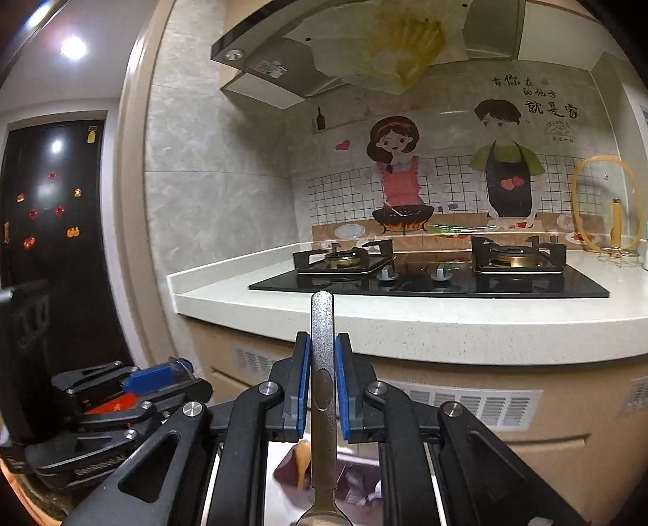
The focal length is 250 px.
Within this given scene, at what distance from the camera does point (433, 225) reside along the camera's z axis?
0.776 meters

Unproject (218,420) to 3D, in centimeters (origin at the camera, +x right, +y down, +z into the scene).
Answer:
(-3.3, 4.6, 6.4)

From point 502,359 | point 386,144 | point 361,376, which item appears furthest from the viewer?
point 386,144

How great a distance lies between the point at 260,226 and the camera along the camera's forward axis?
0.889 metres

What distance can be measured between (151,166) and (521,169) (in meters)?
1.103

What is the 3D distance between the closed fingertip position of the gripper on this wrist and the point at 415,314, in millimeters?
187

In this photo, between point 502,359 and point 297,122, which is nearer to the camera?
point 502,359

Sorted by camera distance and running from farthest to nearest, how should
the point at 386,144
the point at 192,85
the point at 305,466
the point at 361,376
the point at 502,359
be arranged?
the point at 386,144, the point at 192,85, the point at 305,466, the point at 502,359, the point at 361,376

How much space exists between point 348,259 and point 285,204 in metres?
0.529

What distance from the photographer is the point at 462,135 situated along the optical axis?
639 mm

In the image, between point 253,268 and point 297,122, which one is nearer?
point 253,268

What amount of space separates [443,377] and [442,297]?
0.360 ft

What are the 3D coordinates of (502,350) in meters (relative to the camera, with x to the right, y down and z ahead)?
(0.205, 0.085, 0.220)

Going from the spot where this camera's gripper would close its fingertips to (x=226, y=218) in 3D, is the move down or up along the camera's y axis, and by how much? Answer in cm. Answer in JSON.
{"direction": "up", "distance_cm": 21.9}

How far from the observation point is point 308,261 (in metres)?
0.617

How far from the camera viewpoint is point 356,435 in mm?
65

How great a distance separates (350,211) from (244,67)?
2.150 feet

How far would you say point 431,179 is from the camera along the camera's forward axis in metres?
0.739

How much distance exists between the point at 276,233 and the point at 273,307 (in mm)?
632

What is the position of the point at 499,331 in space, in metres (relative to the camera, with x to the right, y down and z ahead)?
(0.194, 0.062, 0.219)

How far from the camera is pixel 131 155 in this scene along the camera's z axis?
44.4 cm

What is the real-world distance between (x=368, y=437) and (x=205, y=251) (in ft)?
2.394

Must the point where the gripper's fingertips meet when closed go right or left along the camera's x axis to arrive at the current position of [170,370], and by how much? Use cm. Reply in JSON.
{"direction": "left", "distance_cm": 10.9}

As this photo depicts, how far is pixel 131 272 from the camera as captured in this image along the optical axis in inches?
19.09

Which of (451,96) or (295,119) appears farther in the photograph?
(295,119)

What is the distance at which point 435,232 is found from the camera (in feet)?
2.546

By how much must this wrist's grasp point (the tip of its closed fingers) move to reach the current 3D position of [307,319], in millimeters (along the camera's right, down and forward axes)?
(-22, 25, 218)
